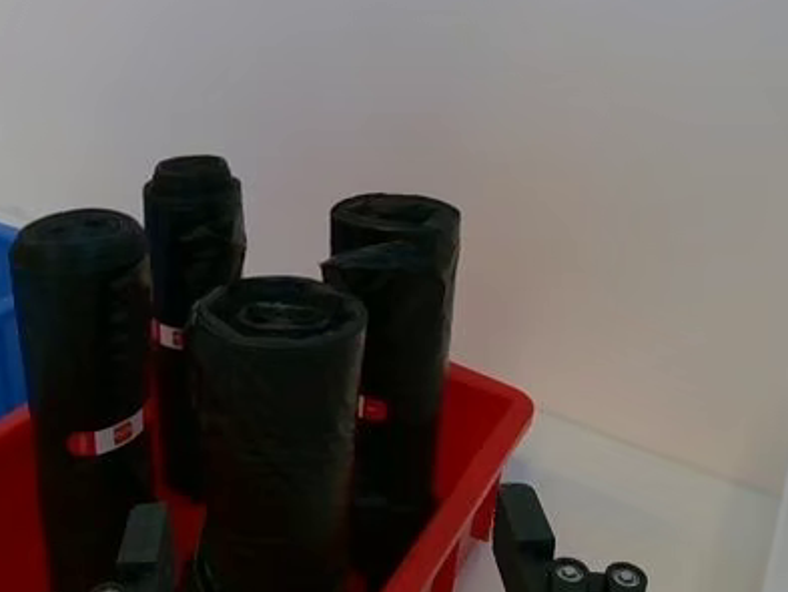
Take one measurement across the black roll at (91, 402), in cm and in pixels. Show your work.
Real size ≈ 3.9 cm
Opposite edges: (30, 408), (144, 397)
Apparent size = √((144 − 30)² + (408 − 397)²) = 115 px
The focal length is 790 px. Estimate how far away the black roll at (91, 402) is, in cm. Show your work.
Depth = focal length × real size ÷ apparent size = 790 × 3.9 ÷ 115 = 26.8 cm
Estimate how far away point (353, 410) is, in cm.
22.8
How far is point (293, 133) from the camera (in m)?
0.485
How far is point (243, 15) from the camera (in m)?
0.473
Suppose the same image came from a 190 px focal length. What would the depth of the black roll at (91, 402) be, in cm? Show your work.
Depth = focal length × real size ÷ apparent size = 190 × 3.9 ÷ 115 = 6.4 cm
